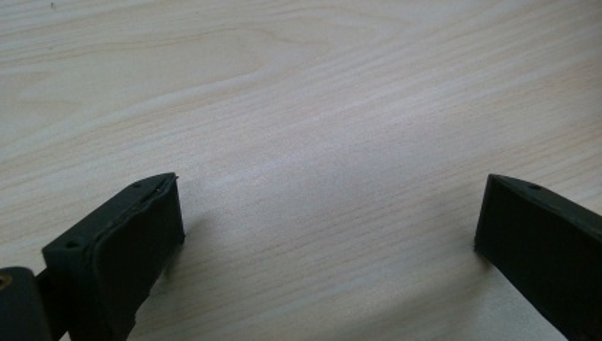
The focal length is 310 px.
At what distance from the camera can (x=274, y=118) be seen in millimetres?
121

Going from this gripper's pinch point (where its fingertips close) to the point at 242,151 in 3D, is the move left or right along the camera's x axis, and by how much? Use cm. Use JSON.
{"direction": "left", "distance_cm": 3.2}

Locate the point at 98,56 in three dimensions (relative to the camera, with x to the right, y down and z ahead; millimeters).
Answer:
(-90, -51, 136)

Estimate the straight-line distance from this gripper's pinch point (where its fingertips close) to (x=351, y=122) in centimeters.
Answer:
2.9

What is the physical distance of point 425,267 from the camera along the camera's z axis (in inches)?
3.81

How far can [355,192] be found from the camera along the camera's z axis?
108mm

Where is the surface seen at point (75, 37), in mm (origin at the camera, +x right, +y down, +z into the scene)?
(-104, -62, 141)

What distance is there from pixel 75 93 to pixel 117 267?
0.334 ft

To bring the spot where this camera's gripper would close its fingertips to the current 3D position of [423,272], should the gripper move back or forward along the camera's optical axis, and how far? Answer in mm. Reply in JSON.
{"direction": "back", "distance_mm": 17}

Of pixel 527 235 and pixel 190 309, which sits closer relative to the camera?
pixel 527 235

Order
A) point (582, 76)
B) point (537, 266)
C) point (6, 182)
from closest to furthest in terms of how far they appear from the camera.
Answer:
point (537, 266), point (6, 182), point (582, 76)

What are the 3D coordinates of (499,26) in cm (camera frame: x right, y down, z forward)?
(9.3, -6.8, 14.4)

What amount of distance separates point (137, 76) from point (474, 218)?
14.3 cm

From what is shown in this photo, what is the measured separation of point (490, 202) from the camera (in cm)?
7.9

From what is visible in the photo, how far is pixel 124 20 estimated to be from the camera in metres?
0.146

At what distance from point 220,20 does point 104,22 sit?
56 mm

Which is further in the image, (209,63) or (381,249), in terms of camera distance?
(209,63)

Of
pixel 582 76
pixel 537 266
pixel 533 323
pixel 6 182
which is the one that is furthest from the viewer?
pixel 582 76

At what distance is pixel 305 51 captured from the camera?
0.448ft

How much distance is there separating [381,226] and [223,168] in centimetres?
5.9

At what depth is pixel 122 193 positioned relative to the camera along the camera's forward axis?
74mm

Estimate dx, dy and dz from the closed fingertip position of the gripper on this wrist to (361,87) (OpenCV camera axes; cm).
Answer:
(1.5, -4.2, 1.4)

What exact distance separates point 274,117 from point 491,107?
0.087 metres

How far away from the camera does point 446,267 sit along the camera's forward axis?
0.317 feet

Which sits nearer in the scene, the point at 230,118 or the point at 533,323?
the point at 533,323

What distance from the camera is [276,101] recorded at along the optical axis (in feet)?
0.409

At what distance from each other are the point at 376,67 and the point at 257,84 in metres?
0.052
